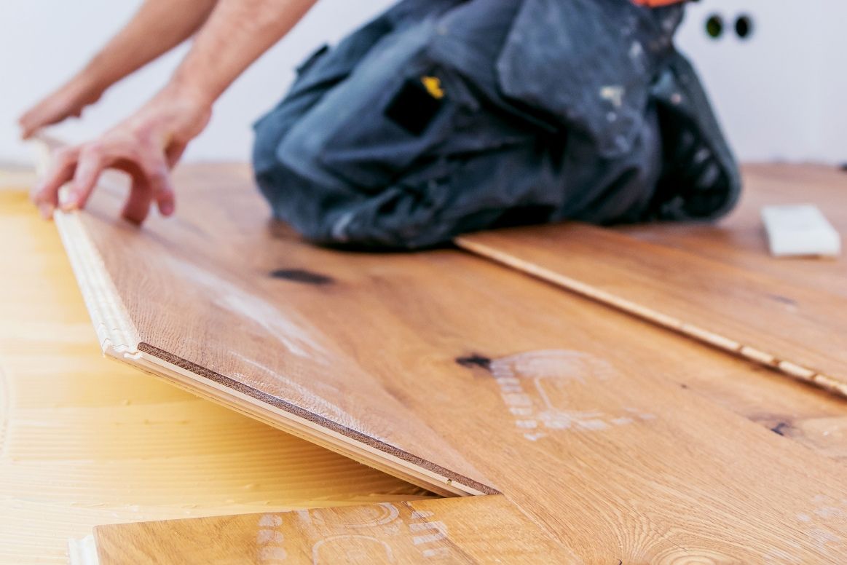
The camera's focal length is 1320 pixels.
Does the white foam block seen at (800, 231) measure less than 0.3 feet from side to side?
Yep
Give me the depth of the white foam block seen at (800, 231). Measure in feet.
Its depth is about 4.5 feet.
